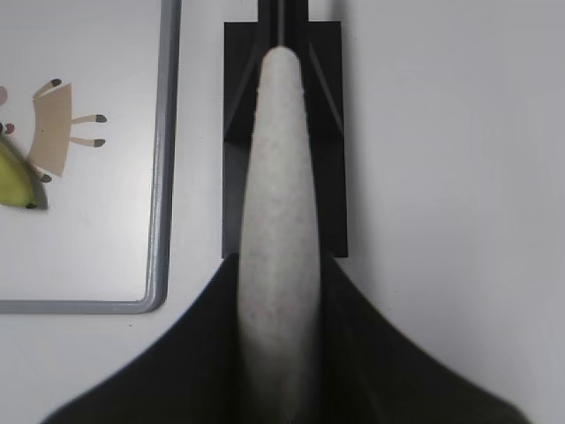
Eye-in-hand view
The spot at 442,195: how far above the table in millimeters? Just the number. 0
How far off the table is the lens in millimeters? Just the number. 272
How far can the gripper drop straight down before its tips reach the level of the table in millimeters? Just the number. 148
